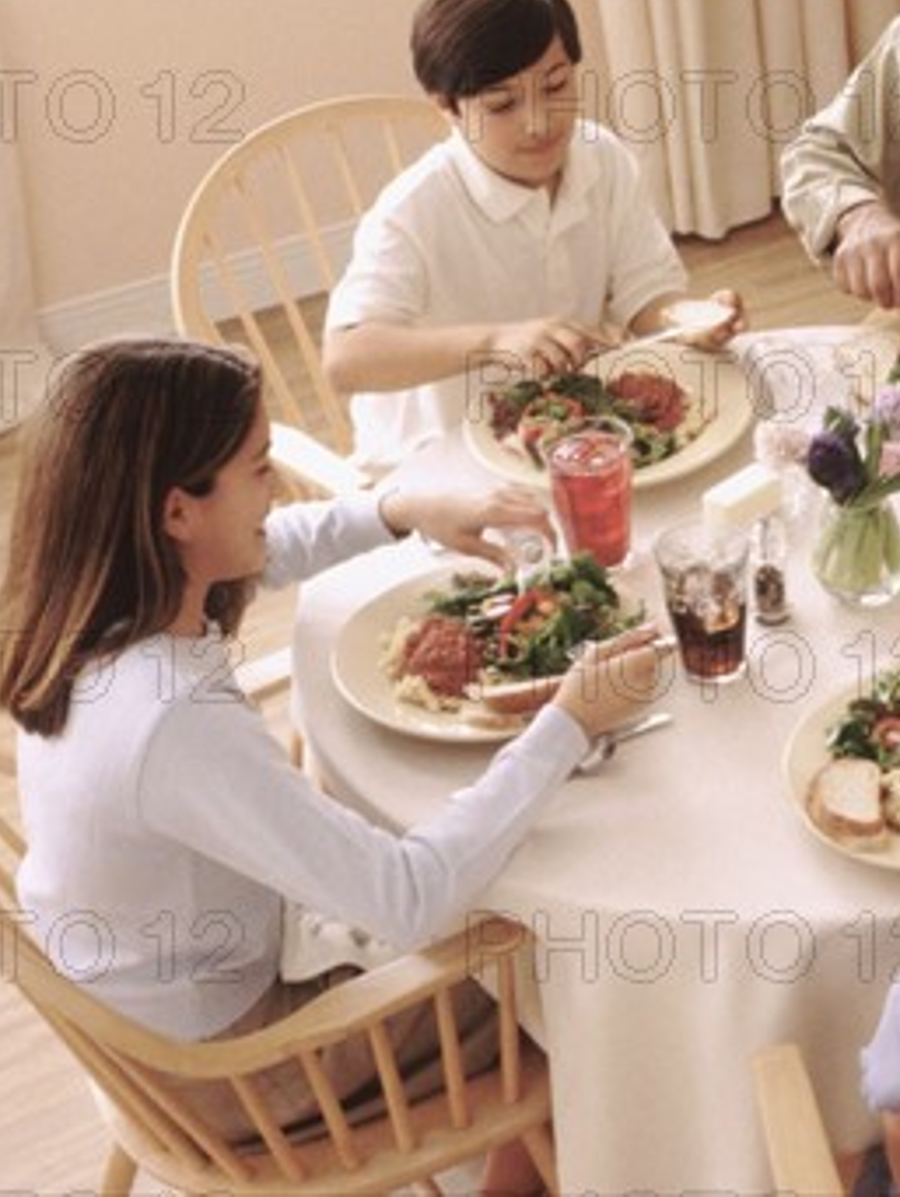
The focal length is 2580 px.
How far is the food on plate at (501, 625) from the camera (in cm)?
239.5
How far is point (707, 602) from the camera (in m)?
2.328
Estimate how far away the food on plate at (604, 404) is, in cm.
274.5
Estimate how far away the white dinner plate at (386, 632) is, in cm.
236.3
